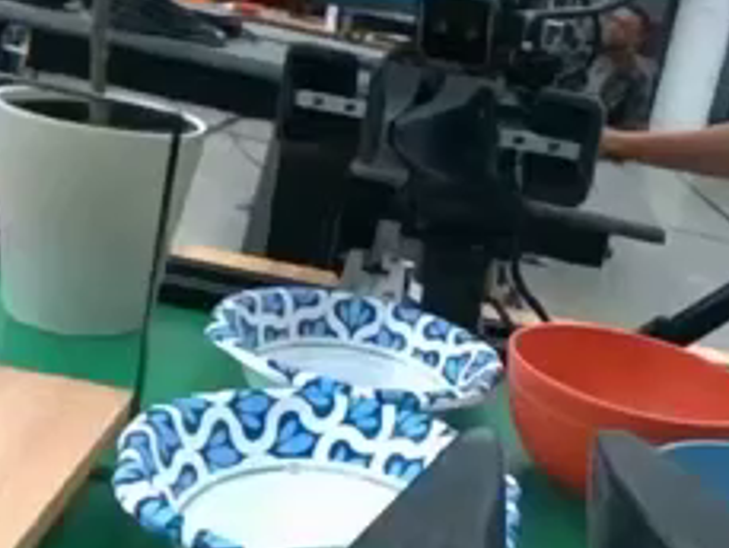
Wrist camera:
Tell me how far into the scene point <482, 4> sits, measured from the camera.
22.5 in
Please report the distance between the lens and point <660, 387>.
25.0 in
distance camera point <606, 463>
3.7 in
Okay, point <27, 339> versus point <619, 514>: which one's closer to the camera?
point <619, 514>
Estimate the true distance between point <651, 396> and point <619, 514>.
22.6 in
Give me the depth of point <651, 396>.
25.0 in
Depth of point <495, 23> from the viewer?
22.6 in
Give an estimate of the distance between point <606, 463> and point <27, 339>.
23.5 in
